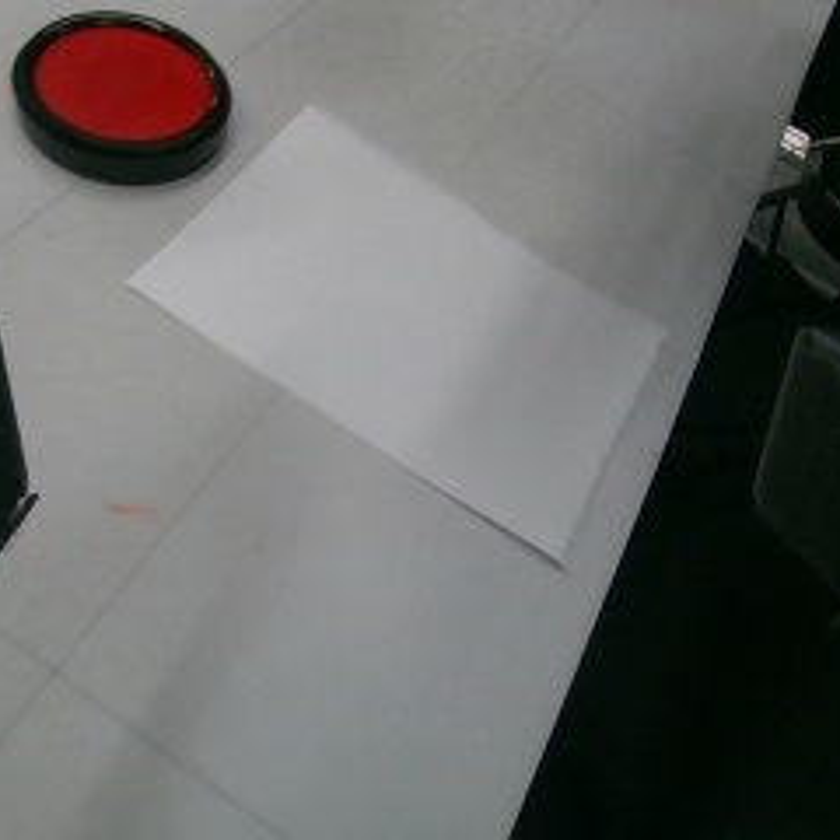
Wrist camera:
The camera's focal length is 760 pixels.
(1) Tell me the distance from the viewpoint to the white sheet. [metres]
Solution: ~0.245 m
(2) From the image, estimate how long the white sheet really is. [metres]
Solution: ~0.148 m
